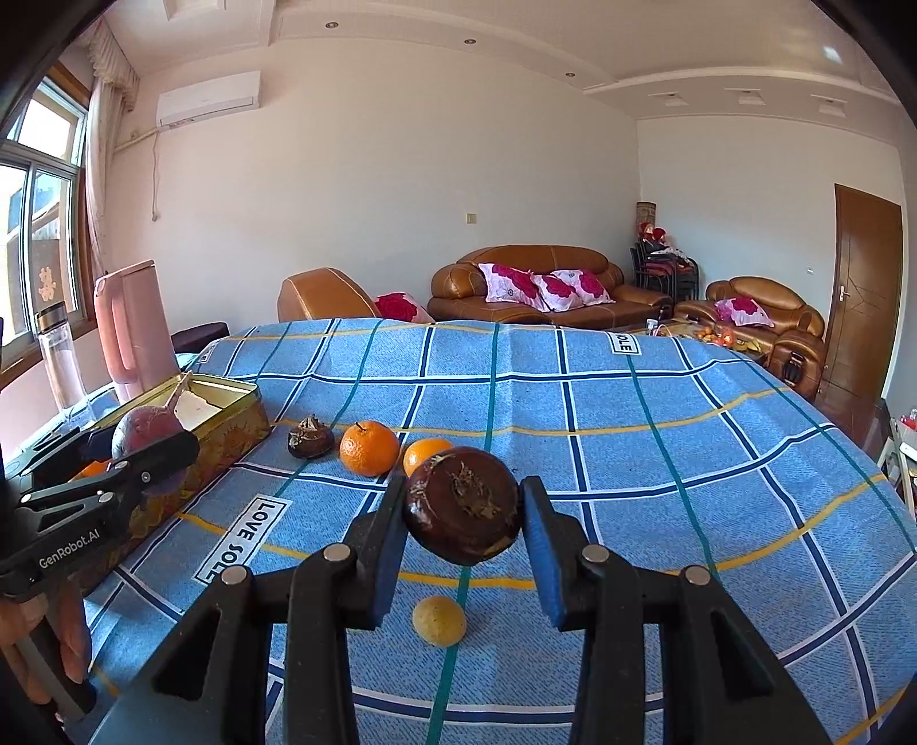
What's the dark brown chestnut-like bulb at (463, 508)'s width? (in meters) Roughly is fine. About 0.04 m.
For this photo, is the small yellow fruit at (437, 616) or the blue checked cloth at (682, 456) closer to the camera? The small yellow fruit is closer.
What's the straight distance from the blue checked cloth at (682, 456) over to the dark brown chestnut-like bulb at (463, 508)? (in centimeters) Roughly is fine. Best guess: 23 cm.
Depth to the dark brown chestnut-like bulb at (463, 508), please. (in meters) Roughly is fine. The depth is 0.10 m.
